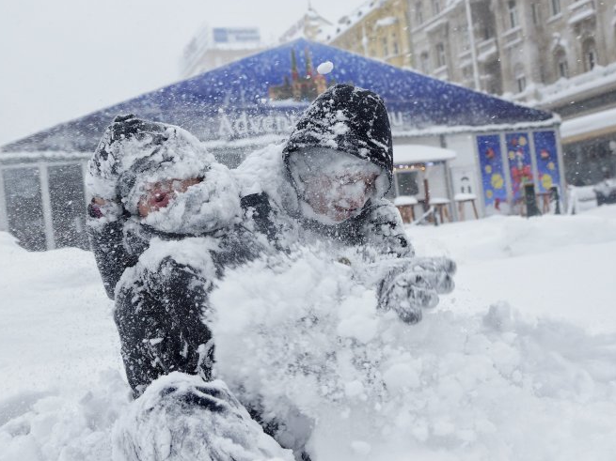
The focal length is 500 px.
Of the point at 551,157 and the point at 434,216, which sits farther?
the point at 551,157

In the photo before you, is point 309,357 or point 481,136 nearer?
point 309,357

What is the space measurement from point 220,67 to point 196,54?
56.4 inches

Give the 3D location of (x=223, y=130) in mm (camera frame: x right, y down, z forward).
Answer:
(-575, -683, 3362)

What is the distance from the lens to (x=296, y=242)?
1.34 m

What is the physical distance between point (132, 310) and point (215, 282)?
0.21 m

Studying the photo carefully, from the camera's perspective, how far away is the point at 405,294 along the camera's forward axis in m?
1.10

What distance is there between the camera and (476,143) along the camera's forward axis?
11.3 meters

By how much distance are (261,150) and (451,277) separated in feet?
2.39

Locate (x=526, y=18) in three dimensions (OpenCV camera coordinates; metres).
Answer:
(9.03, -8.80, 20.60)

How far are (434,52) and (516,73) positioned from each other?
14.9 ft

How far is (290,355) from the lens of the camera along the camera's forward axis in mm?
1118

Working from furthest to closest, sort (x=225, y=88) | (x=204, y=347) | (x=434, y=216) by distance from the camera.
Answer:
(x=434, y=216) → (x=225, y=88) → (x=204, y=347)

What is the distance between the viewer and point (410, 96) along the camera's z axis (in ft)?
33.6

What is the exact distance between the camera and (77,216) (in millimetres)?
5312

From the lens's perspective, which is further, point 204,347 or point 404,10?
point 404,10

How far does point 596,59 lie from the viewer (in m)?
19.2

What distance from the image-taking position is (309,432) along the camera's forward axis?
3.62ft

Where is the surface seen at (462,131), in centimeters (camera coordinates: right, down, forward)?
(336, -215, 1083)

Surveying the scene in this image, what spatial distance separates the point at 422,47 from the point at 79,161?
72.3 feet

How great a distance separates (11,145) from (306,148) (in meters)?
6.85

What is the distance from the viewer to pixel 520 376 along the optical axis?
4.09ft

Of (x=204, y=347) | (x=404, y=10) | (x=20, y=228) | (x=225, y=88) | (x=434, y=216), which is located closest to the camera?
(x=204, y=347)
